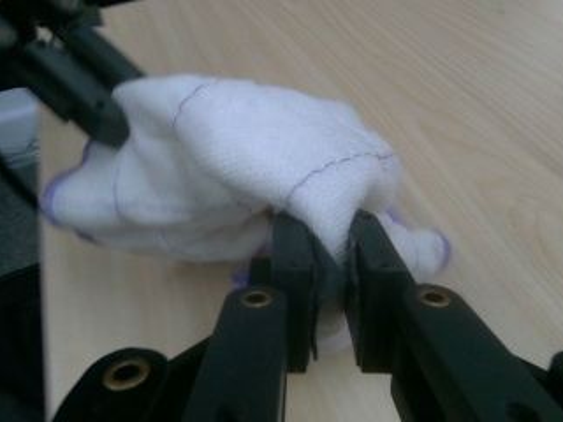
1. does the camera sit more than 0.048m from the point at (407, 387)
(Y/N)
Y
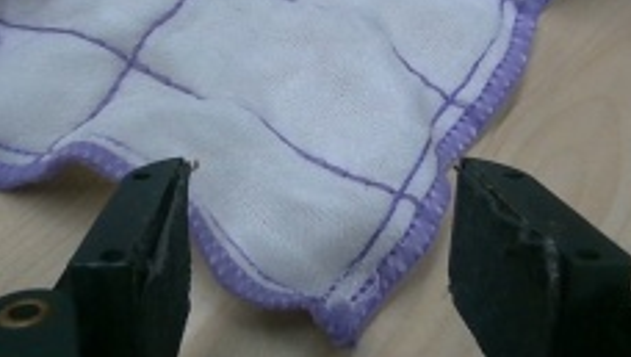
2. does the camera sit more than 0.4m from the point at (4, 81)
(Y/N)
N
